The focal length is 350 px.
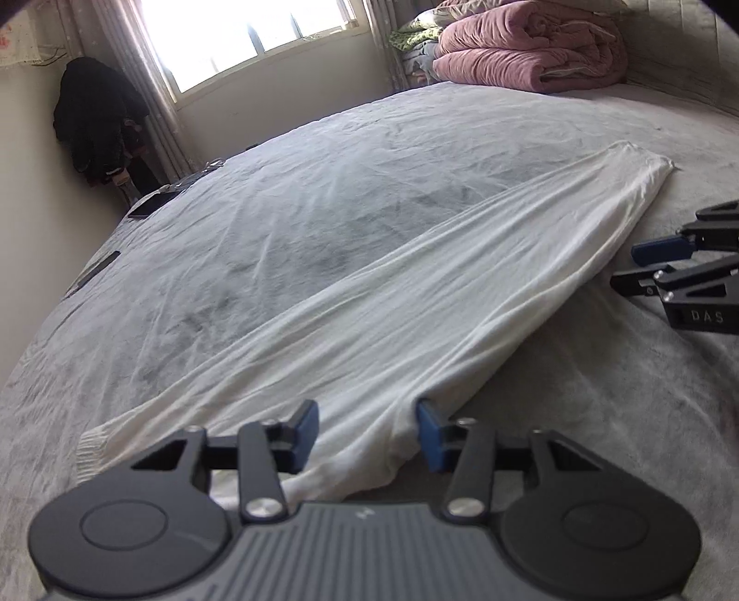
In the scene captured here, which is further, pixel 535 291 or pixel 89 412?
pixel 89 412

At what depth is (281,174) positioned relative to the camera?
668mm

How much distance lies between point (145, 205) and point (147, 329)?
3.677ft

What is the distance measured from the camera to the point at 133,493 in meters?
0.055

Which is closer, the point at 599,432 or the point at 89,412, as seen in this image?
the point at 599,432

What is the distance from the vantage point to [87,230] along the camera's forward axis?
151.0 cm

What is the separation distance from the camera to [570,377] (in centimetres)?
15.9

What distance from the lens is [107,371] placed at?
1.047 ft

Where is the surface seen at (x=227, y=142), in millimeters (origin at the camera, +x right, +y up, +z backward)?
(-928, 1255, -1990)

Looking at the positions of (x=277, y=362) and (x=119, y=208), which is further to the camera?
(x=119, y=208)

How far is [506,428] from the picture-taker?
153mm

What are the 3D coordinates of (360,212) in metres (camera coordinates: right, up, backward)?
(-0.005, 0.130, -0.382)

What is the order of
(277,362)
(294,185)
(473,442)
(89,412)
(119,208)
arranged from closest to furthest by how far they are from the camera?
(473,442)
(277,362)
(89,412)
(294,185)
(119,208)

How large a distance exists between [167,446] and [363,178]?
45.9 cm

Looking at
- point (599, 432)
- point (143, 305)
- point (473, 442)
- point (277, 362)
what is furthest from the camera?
point (143, 305)

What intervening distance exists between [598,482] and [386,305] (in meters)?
0.190

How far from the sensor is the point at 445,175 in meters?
0.398

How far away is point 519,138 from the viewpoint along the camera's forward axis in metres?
0.443

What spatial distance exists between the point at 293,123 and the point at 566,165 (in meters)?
2.187

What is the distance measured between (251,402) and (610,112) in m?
0.813

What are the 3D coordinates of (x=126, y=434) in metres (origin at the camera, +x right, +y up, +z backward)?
(-0.178, -0.081, -0.205)

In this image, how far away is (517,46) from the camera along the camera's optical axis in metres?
0.673

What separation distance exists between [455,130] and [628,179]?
35.9cm
